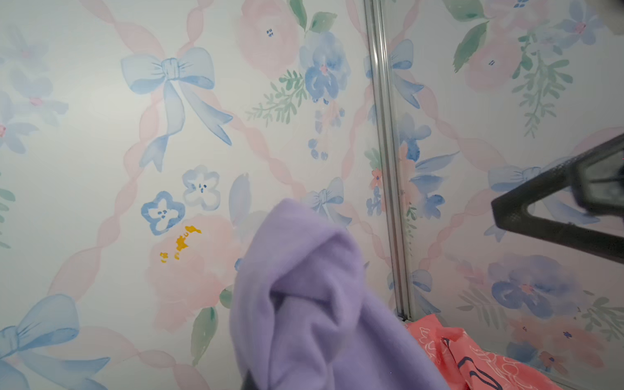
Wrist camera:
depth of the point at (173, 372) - 16.0 in
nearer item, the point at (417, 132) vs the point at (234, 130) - The point at (234, 130)
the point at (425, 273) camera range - 32.3 in
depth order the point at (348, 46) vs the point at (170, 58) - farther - The point at (348, 46)
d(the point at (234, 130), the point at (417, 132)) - 18.5 in
